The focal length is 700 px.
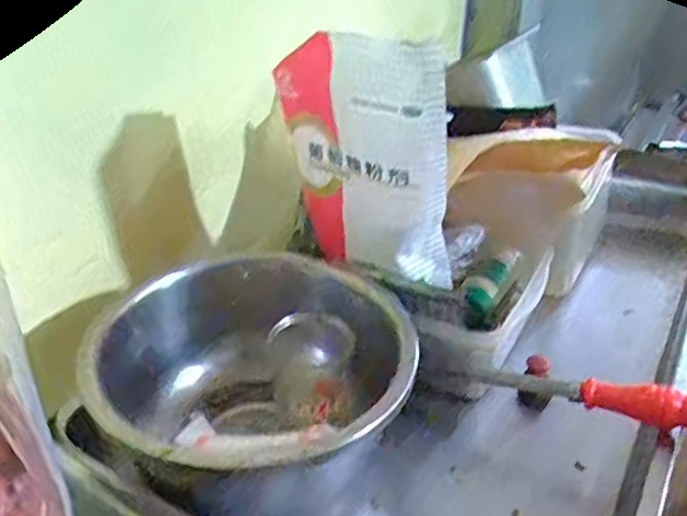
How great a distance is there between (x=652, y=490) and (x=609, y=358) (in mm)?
217

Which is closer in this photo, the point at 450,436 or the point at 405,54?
the point at 405,54

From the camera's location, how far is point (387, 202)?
1.688ft

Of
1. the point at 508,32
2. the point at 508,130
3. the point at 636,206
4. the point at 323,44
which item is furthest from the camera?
the point at 508,32

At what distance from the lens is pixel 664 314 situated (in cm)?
64.1

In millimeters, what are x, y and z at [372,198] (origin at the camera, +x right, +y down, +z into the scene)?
(22, -44, 523)

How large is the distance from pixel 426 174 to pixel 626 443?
0.232 metres

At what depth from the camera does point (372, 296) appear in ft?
1.732

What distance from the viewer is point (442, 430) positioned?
58.0 centimetres

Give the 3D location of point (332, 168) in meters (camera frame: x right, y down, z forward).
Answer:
(-0.009, -0.069, 0.546)

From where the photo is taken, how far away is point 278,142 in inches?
27.08

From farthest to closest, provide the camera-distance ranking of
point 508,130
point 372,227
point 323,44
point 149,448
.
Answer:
point 508,130 > point 372,227 > point 323,44 > point 149,448

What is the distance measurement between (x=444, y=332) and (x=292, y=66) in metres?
0.234

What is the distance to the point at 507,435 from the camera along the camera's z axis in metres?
0.547

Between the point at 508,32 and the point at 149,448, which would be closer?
the point at 149,448

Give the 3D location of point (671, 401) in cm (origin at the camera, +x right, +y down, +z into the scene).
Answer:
(21.3, 9.3, 45.6)

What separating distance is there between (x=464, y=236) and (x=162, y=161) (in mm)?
280

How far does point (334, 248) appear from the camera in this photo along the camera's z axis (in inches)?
23.14

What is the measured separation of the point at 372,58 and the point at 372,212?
0.393 ft

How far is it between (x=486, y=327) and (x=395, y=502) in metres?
0.199

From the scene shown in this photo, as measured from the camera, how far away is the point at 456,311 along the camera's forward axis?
530mm

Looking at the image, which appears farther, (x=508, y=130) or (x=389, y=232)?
(x=508, y=130)

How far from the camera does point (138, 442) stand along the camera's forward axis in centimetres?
41.1
